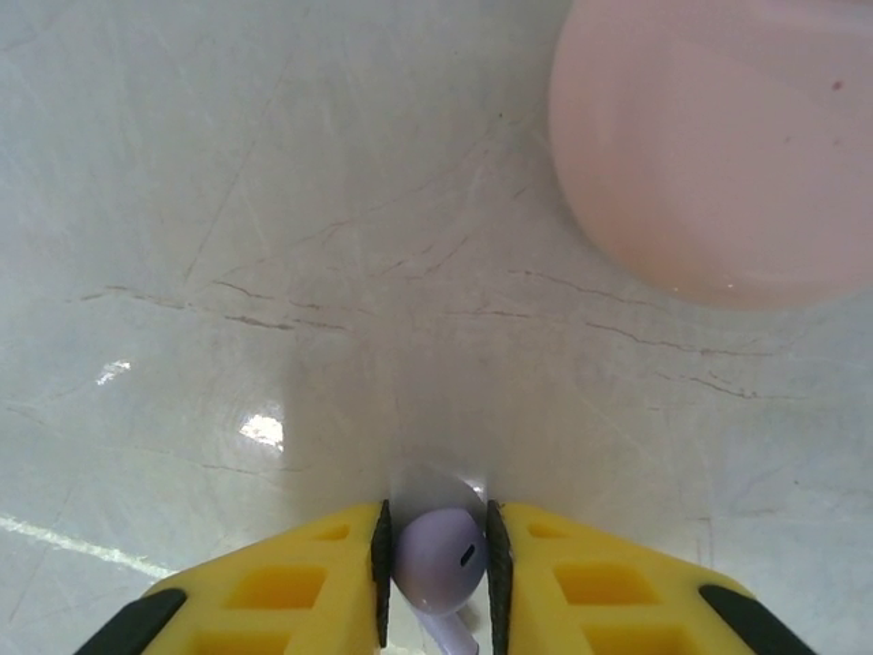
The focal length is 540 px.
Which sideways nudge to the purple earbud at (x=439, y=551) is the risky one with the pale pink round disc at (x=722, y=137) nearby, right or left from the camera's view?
right

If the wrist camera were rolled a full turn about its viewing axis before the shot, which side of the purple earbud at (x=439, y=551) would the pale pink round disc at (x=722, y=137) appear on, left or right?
right

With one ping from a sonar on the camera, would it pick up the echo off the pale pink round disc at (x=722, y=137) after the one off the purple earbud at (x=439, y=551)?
no

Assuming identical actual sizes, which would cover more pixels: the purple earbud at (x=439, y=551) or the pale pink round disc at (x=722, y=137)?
the pale pink round disc

